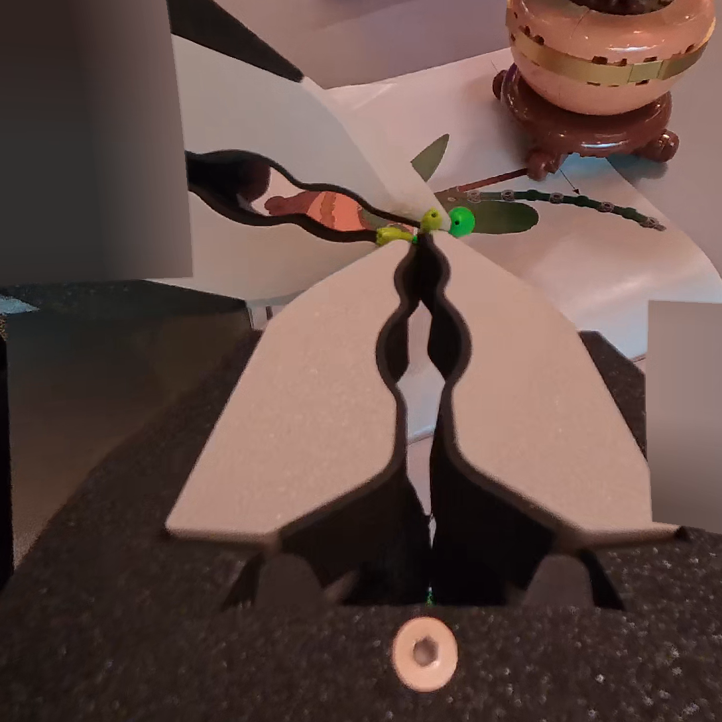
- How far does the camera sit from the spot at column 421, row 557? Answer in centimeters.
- I'd estimate 17.4 cm.
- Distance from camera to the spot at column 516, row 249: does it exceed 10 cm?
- yes
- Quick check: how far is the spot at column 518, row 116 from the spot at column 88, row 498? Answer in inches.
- My estimate is 8.8 in.
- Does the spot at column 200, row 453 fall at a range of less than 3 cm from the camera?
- no
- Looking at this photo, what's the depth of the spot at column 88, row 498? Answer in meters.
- Estimated at 0.075 m.
